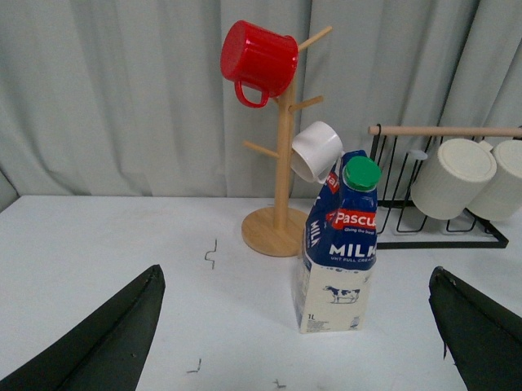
Adding atmospheric haze in post, where far objects fade toward gray, which of the wooden mug tree or the green cap at pixel (x=361, y=173) would keep more of its original color?
the green cap

With equal real widths, which would appear wider in the image: the green cap at pixel (x=361, y=173) or the wooden mug tree?
the green cap

Which side of the photo is the green cap at pixel (x=361, y=173) not on, left or right?
left

To approach the red mug from the side facing the green cap at pixel (x=361, y=173), do I come in from the left or right, in the camera view?
right

